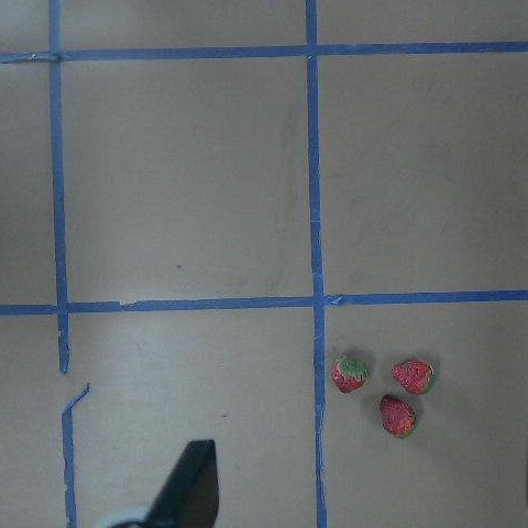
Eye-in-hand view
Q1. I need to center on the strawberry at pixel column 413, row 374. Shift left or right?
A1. Right.

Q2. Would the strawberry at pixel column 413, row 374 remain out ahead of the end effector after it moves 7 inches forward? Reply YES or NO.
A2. YES.

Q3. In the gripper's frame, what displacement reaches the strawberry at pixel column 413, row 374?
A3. Right: 2.4 inches, then down: 2.9 inches, then forward: 12.0 inches.

